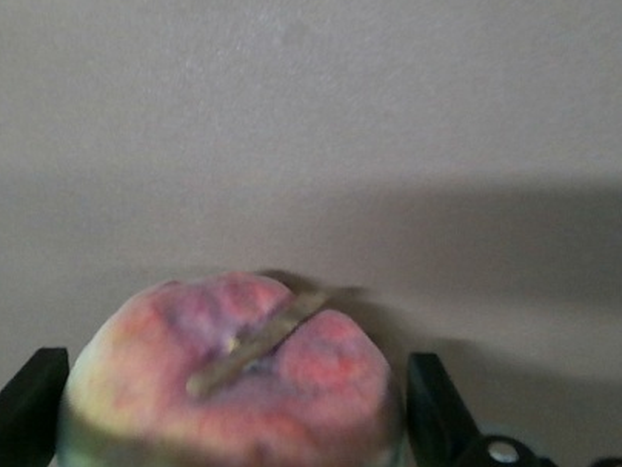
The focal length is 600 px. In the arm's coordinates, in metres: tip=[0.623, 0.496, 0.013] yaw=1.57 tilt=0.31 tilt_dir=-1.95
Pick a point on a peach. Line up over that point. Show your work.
Peach: pixel (297, 440)
Spot straight below the gripper: (243, 367)
Offset right in the picture ≈ 0.025 m
Offset up in the picture ≈ 0.002 m
Picture right, in the arm's axes = (cos(yaw), sin(yaw)) = (cos(1.57), sin(1.57)) = (0.001, 1.000)
Picture up, in the arm's axes = (-sin(yaw), cos(yaw)) = (-1.000, 0.001)
Move = offset right × picture right + offset up × picture up = 0.025 × (0.001, 1.000) + 0.002 × (-1.000, 0.001) = (-0.002, 0.025) m
Goal = tip + move = (0.623, 0.496) + (-0.002, 0.025) = (0.621, 0.521) m
Distance to move = √((-0.002)² + 0.025²) = 0.025 m
Already lined up (within 0.02 m)? 0.025 ≥ 0.02, so no
